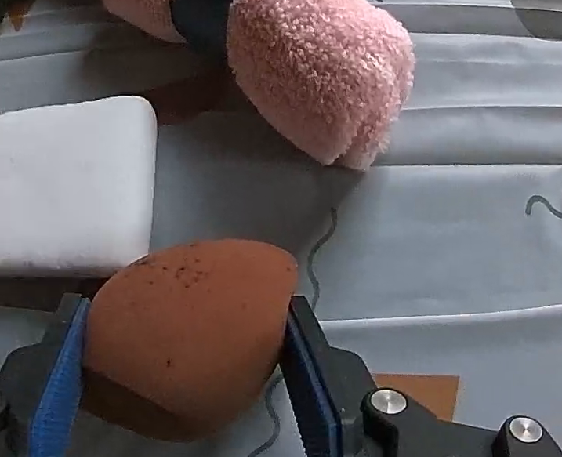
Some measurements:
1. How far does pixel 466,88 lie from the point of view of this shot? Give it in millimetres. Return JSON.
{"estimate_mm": 156}
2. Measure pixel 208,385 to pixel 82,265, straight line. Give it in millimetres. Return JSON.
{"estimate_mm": 56}
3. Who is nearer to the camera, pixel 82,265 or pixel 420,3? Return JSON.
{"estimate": "pixel 82,265"}
